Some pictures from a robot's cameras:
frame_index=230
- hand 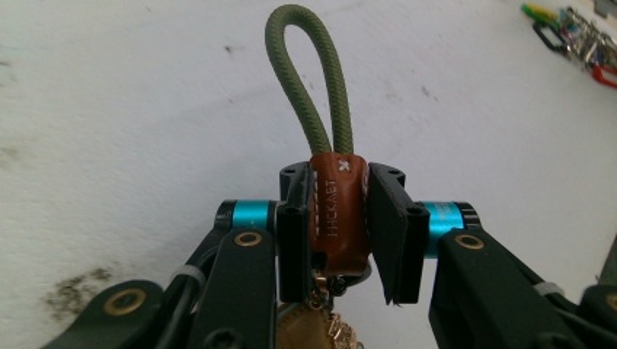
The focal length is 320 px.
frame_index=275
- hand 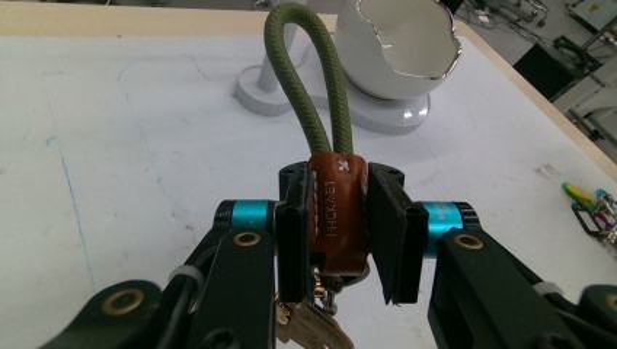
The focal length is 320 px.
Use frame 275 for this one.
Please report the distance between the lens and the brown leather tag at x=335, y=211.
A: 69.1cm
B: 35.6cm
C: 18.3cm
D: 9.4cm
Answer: D
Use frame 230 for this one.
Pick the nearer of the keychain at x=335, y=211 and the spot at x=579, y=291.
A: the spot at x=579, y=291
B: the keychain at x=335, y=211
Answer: B
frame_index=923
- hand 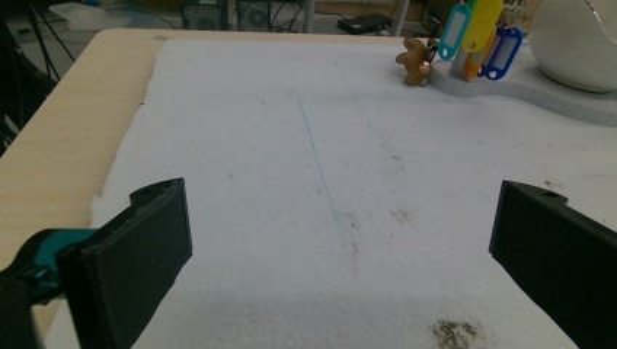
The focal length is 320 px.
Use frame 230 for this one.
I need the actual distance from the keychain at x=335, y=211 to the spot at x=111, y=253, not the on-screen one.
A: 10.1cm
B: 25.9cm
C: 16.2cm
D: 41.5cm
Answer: A
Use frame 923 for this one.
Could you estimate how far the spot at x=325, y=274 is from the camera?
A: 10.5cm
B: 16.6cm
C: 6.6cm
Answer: B
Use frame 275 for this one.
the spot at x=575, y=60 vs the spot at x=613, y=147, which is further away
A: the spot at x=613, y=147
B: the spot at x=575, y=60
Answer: B
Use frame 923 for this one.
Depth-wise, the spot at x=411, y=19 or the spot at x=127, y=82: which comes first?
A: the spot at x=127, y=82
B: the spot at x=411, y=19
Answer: A
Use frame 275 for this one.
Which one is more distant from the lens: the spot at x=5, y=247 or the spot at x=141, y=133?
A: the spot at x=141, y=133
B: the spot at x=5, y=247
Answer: A
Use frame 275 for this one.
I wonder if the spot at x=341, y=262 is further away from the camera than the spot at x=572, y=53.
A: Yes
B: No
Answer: B
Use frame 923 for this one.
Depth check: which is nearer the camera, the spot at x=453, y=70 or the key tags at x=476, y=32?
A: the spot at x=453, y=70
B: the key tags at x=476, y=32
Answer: B
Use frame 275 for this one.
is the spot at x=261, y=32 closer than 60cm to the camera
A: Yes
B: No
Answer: A
